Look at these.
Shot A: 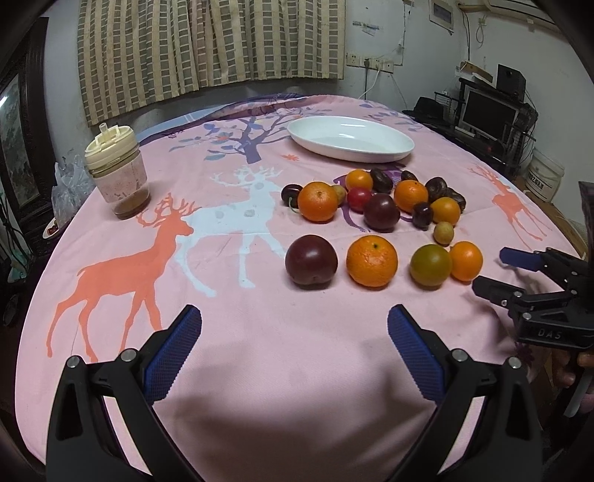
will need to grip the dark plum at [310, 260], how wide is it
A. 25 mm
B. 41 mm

B. 41 mm

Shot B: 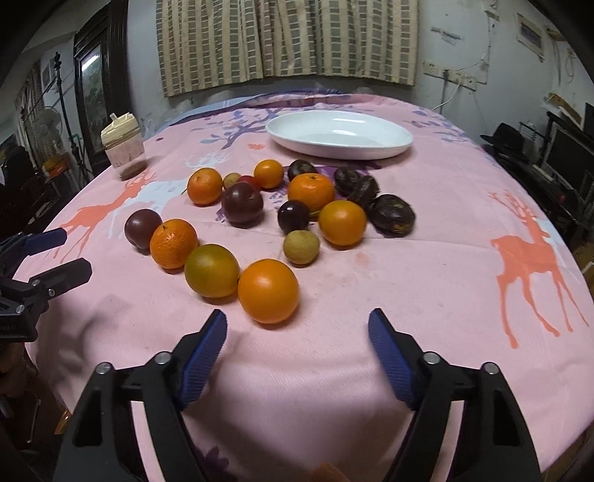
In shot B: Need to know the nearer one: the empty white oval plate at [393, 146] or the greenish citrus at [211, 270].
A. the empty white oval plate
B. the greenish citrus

B. the greenish citrus

